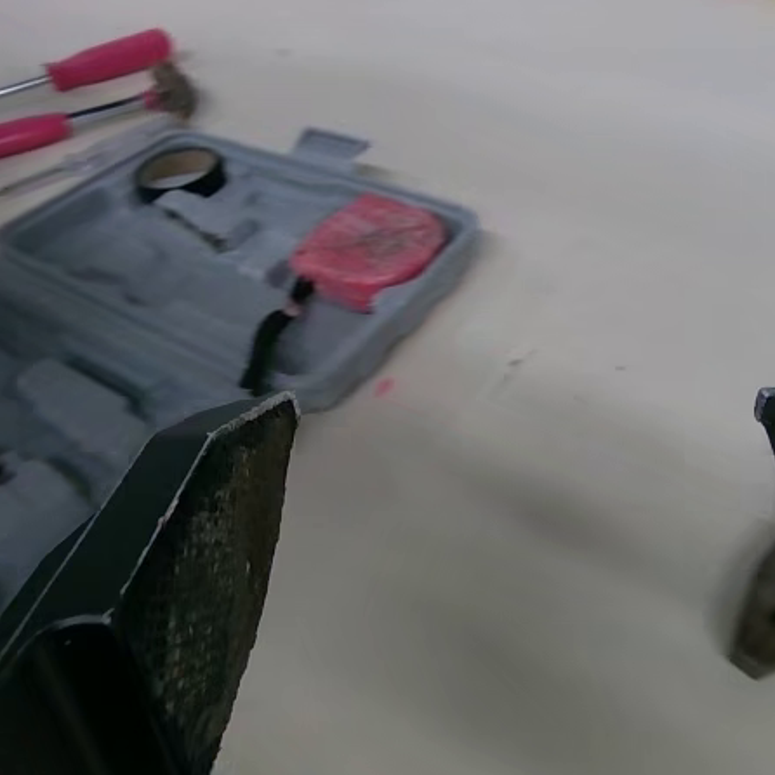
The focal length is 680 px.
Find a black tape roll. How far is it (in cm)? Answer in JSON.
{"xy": [193, 171], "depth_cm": 34.9}
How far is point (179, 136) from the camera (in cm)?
37.2
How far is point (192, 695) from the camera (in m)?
0.06
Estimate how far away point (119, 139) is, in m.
0.41
